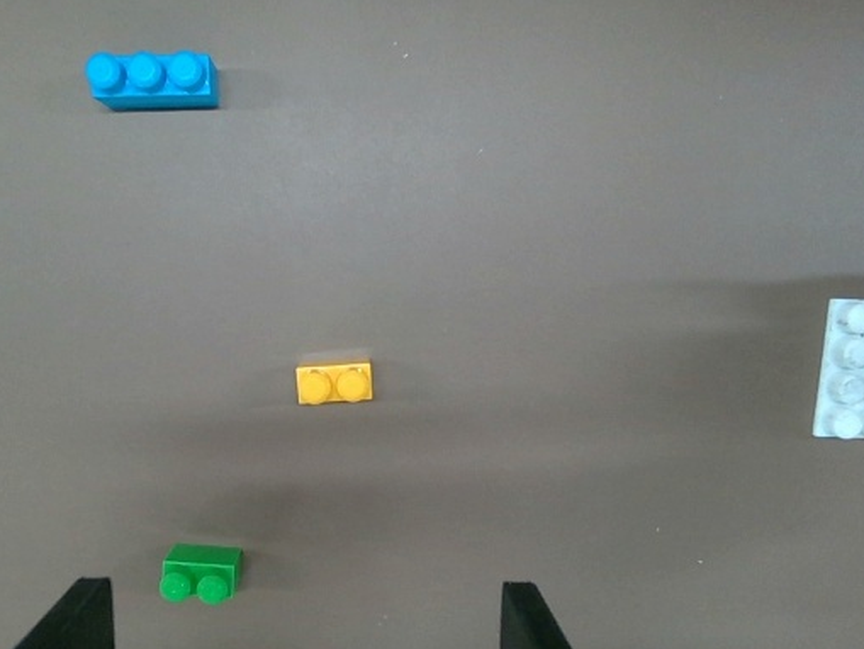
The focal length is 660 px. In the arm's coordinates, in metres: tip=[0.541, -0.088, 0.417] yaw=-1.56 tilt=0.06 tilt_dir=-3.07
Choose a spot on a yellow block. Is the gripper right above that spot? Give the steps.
Yellow block: at (343, 381)
Spot straight below the gripper: (338, 345)
Gap right in the image ~ 0.004 m
Gap up in the image ~ -0.022 m
Image right, in the arm's axes = (cos(yaw), sin(yaw)) = (cos(-1.56), sin(-1.56)) = (0.011, -1.000)
Image up, in the arm's axes = (-sin(yaw), cos(yaw)) = (1.000, 0.011)
Move = gap right * image right + gap up * image up = 0.004 * (0.011, -1.000) + (-0.022) * (1.000, 0.011) = (-0.022, -0.004) m
Target = tip + move = (0.541, -0.088) + (-0.022, -0.004) = (0.519, -0.092) m
Length of the move = sqrt((-0.022)**2 + (-0.004)**2) = 0.022 m
Lined up (within 0.02 m)? 0.022 >= 0.02, so no
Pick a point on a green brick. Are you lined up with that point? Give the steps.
Green brick: at (201, 569)
Spot straight below the gripper: (338, 345)
Gap right in the image ~ -0.122 m
Gap up in the image ~ -0.185 m
Image right, in the arm's axes = (cos(yaw), sin(yaw)) = (cos(-1.56), sin(-1.56)) = (0.011, -1.000)
Image up, in the arm's axes = (-sin(yaw), cos(yaw)) = (1.000, 0.011)
Move = gap right * image right + gap up * image up = -0.122 * (0.011, -1.000) + (-0.185) * (1.000, 0.011) = (-0.186, 0.120) m
Target = tip + move = (0.541, -0.088) + (-0.186, 0.120) = (0.355, 0.032) m
Length of the move = sqrt((-0.186)**2 + 0.120**2) = 0.221 m
Lined up (within 0.02 m)? 0.221 >= 0.02, so no
